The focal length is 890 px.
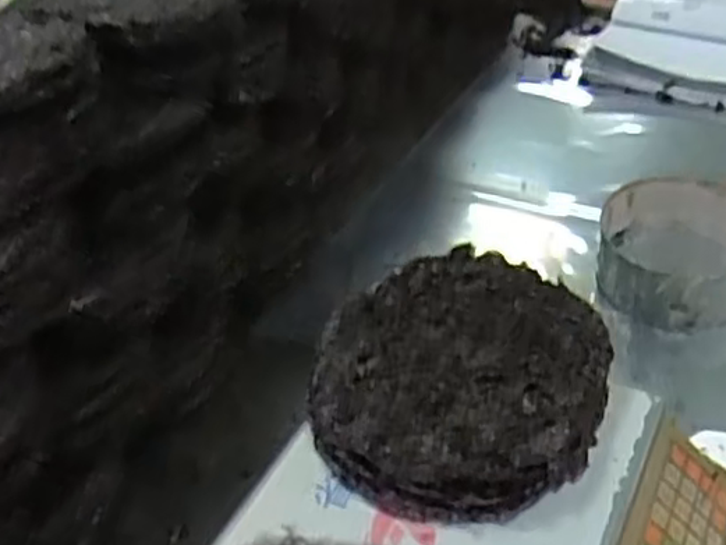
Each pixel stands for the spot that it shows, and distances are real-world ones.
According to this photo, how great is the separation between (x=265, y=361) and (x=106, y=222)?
297mm

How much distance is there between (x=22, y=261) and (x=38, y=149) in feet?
0.303

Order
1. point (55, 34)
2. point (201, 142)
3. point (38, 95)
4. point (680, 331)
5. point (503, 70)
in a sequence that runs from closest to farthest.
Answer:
point (38, 95)
point (55, 34)
point (201, 142)
point (680, 331)
point (503, 70)

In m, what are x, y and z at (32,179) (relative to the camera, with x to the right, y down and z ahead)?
(-0.265, -0.076, 0.757)

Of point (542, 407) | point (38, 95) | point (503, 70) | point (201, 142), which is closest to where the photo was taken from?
point (542, 407)

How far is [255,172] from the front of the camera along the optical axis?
1.060m

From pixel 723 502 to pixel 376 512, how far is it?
0.259 metres

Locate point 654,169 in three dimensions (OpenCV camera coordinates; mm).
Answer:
(467, -166, 1375)

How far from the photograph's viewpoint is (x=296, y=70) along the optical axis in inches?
43.94

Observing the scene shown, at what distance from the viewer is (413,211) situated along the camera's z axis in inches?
56.44

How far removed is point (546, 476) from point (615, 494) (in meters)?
0.056

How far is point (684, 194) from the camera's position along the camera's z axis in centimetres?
113.1

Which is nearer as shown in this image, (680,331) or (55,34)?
(55,34)

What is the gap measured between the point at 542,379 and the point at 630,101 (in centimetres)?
97.4

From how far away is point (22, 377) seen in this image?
0.776 metres

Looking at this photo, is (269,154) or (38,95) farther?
(269,154)

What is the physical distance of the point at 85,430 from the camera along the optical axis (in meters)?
0.818

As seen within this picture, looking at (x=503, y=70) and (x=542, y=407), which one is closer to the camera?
(x=542, y=407)

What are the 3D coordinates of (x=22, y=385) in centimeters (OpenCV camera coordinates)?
(-27.8, 9.3, 77.5)

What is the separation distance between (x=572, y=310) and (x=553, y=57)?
1.007 m

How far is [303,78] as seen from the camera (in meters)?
1.138

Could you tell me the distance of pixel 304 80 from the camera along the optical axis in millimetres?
1140

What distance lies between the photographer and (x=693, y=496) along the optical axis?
0.610 m
